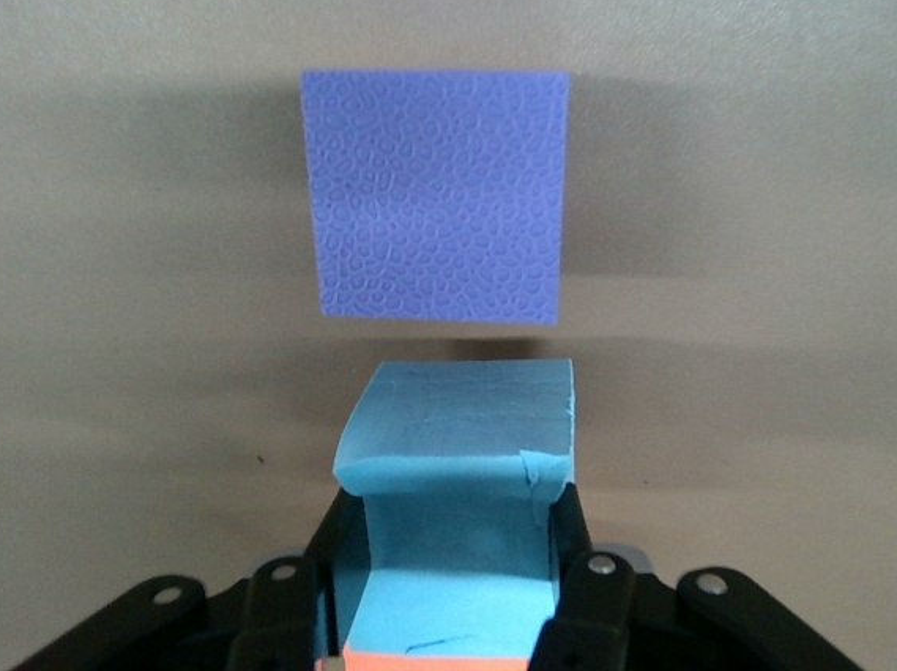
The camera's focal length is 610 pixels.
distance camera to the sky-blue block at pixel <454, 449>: 5.9 inches
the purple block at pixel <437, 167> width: 2.4 inches
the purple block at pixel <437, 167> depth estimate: 5.7 inches
